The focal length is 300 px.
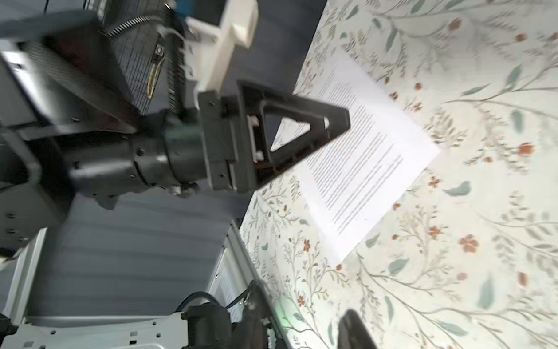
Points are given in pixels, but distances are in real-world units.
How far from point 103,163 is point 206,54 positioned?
0.106m

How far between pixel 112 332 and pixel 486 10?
1.845 feet

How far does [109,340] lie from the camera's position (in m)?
0.395

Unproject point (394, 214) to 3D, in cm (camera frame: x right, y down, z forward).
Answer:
(13.9, 4.4, 34.9)

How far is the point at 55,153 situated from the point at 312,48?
0.500 metres

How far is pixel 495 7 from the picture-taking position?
289 millimetres

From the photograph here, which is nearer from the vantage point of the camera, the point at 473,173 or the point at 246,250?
the point at 473,173

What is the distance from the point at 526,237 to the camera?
0.233 m

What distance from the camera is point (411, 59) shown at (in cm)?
37.3

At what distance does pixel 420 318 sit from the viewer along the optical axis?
0.980ft

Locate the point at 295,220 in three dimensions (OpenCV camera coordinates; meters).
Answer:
(0.030, 0.074, 0.531)

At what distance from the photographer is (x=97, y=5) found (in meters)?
0.497

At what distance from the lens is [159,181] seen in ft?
0.776

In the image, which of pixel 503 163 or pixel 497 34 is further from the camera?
pixel 497 34

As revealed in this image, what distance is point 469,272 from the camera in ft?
0.875

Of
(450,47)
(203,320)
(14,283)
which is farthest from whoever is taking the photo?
(14,283)

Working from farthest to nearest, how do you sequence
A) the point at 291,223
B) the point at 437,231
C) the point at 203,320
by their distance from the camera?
the point at 291,223 > the point at 203,320 > the point at 437,231

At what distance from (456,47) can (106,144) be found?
35.9 centimetres

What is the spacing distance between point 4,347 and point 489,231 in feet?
1.673

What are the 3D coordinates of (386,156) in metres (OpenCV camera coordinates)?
(0.139, -0.023, 0.378)

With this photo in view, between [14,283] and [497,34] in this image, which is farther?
[14,283]

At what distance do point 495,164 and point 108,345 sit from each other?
0.471 m

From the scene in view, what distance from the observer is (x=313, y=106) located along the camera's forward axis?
0.198 metres
